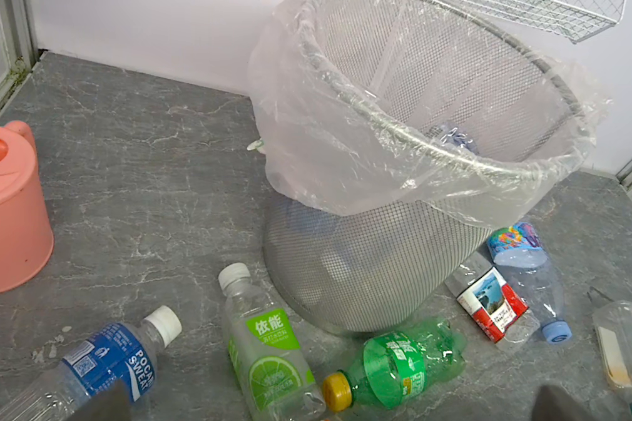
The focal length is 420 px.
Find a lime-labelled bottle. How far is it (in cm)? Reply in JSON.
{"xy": [276, 380], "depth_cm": 36.8}
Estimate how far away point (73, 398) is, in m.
0.314
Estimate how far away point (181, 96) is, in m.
0.669
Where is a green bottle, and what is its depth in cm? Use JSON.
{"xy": [409, 359], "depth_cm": 41.4}
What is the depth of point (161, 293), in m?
0.448
